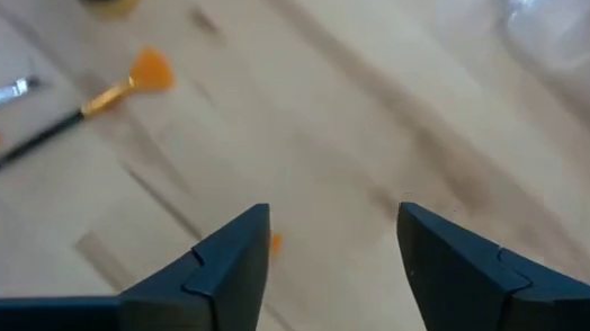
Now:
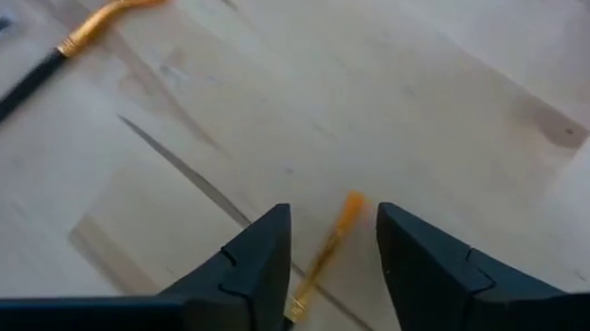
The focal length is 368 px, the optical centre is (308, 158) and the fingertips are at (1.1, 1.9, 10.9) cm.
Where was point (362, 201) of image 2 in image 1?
[280, 240]
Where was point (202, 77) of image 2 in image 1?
[185, 145]
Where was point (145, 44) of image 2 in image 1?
[147, 116]
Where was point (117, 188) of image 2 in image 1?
[115, 214]
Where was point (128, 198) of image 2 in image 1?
[123, 223]
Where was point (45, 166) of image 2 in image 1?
[58, 193]
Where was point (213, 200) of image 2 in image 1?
[184, 230]
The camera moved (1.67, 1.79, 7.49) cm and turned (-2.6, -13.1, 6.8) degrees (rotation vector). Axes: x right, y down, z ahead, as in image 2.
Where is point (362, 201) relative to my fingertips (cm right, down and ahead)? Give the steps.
Match in image 1: (280, 240)
Lens distortion: small, but there's too little parallax to triangulate reliably
Depth ≈ 11.3 cm
Right of the camera = (x - centre x) · depth / focal length = (362 - 308) · 11.3 / 368 = 1.7 cm
Down from the camera = (y - centre y) · depth / focal length = (201 - 158) · 11.3 / 368 = 1.3 cm
Offset = (right, down, depth) - fingertips = (1.7, 1.3, 11.3) - (1.1, 1.9, 10.9) = (0.6, -0.6, 0.4) cm
If I closed now, would that point be between the fingertips? maybe
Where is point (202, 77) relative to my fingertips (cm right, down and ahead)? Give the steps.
Match in image 1: (185, 145)
Lens distortion: small
Without the rotation = (185, 145) rotated by (2.6, 13.1, -6.8) degrees = (271, 138)
Disparity in x = 271 - 202 = 69 px
Pixels from centre = 271 - 308 = -37 px
Depth = (focal length · move right - pixels from centre · move ahead) / disparity = (368 · 1.67 - (-37) · 7.49) / 69 = (614.56 - (-277.13)) / 69 = 891.69 / 69 = 12.9 cm
Right of the camera = (x - centre x) · depth / focal length = (202 - 308) · 12.9 / 368 = -3.7 cm
Down from the camera = (y - centre y) · depth / focal length = (77 - 158) · 12.9 / 368 = -2.8 cm
Offset = (right, down, depth) - fingertips = (-3.7, -2.8, 12.9) - (1.1, 1.9, 10.9) = (-4.8, -4.7, 2.0) cm
If I closed now, would that point be between the fingertips? no
